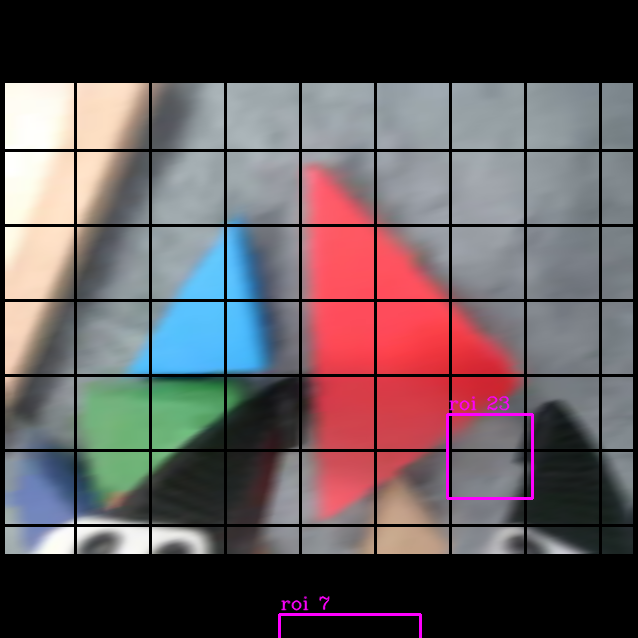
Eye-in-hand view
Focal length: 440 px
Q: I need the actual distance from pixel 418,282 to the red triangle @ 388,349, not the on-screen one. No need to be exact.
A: Around 17 mm.
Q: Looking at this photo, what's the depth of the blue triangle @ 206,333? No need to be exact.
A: Around 98 mm.
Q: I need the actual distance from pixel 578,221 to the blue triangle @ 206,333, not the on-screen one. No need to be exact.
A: Around 84 mm.
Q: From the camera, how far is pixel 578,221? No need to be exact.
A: Around 97 mm.
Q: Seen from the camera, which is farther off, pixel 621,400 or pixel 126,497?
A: Pixel 621,400.
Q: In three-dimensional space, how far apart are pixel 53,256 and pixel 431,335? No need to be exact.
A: Around 81 mm.
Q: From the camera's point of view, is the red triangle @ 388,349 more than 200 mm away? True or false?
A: False.
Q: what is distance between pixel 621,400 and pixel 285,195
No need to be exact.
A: Around 101 mm.
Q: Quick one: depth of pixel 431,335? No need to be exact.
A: Around 99 mm.
